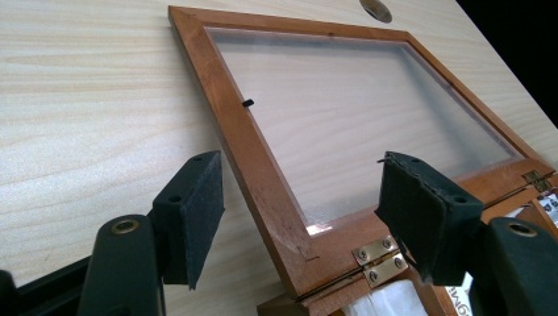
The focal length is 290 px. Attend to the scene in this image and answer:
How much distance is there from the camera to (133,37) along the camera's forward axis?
18.3cm

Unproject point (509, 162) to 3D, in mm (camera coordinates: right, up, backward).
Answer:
(177, -3, -217)

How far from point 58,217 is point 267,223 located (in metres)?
0.092

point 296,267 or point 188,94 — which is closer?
point 296,267

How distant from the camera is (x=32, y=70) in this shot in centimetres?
14.8

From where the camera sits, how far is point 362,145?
21.6 centimetres

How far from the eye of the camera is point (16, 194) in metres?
0.122

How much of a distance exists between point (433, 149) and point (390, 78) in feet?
0.269

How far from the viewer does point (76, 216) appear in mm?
127

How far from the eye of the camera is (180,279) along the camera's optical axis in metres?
0.072

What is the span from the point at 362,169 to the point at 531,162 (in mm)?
141

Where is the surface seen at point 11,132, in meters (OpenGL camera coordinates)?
(-0.124, 0.012, -0.132)

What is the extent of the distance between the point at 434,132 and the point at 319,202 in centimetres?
13.6

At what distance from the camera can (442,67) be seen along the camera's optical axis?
0.288m

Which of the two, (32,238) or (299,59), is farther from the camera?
(299,59)

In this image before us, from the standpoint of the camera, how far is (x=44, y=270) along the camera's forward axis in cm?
11.4

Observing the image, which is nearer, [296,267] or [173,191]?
[173,191]
